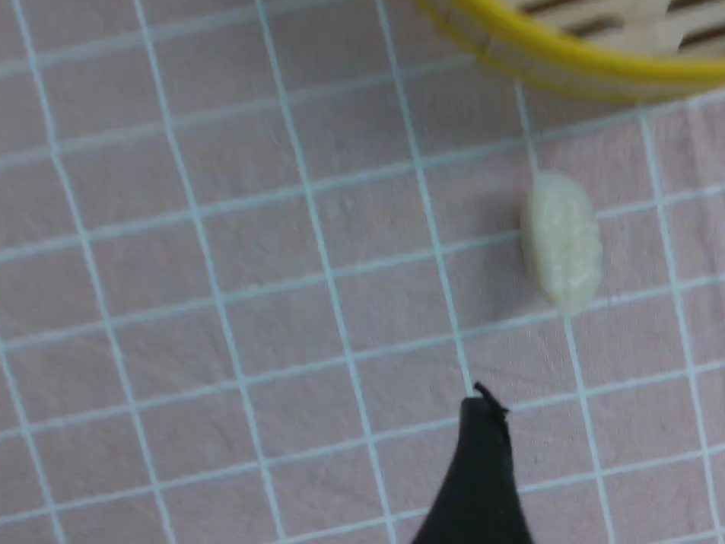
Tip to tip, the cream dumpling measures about 2.5 inches.
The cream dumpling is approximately 1.3 inches in width.
